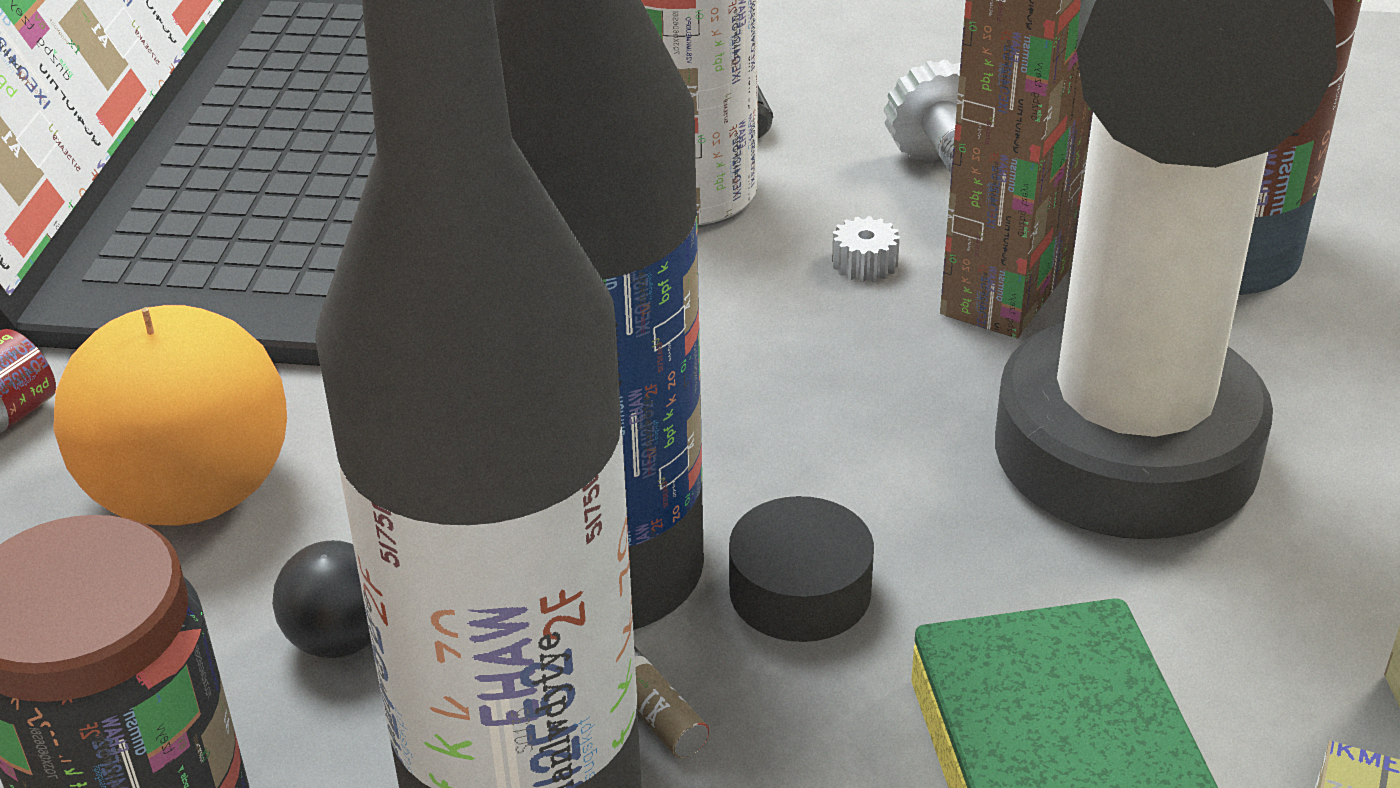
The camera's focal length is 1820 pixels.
Q1. Please tell me whether the ball located at x=322, y=601 or the gear located at x=865, y=249 is farther from the camera.
A1. the gear

Q2. Hey, how wide's the gear located at x=865, y=249?
A2. 2.9 cm

Q3. Guess how far the cap located at x=800, y=568 is from the lens.
A3. 62.4 cm

Q4. What's the straight distance from the battery located at x=667, y=711 over to the gear located at x=865, y=249?
A4. 27.2 cm

Q5. Planning a pinch grasp on the cap located at x=800, y=568: how wide is it?
A5. 4.9 cm

Q6. If you stretched a string from the ball located at x=322, y=601 straight to the cap located at x=800, y=568, how long would it be?
A6. 16.1 cm

Q7. The battery located at x=667, y=711 is how far from the camera?
A7. 58.6 cm

